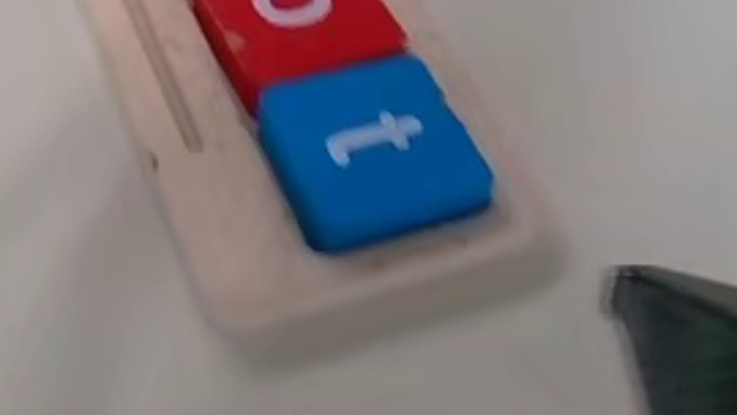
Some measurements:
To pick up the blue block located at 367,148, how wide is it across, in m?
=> 0.03 m
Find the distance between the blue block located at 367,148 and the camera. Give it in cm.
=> 19 cm
